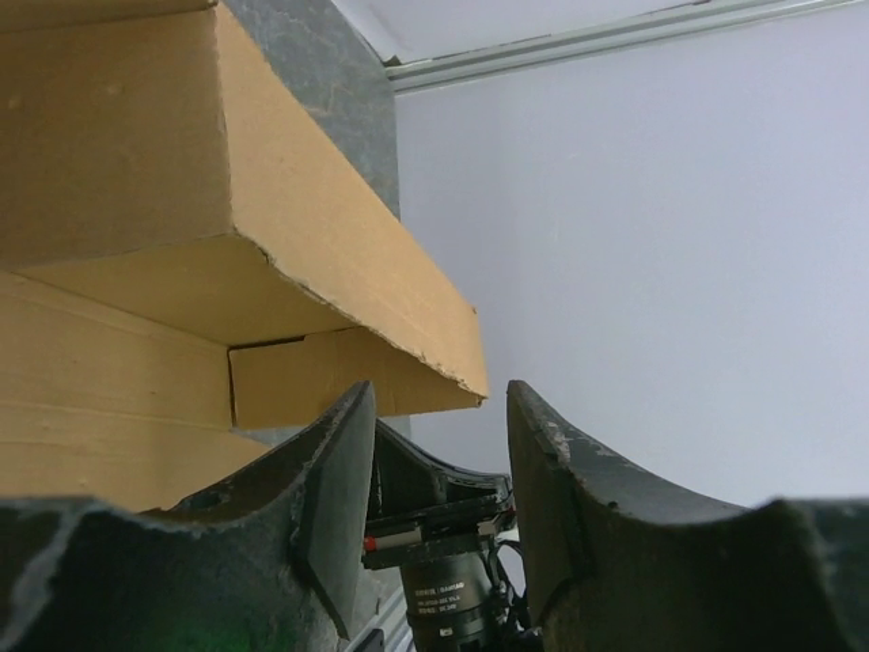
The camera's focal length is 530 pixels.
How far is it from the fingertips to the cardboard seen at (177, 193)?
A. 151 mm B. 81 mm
B
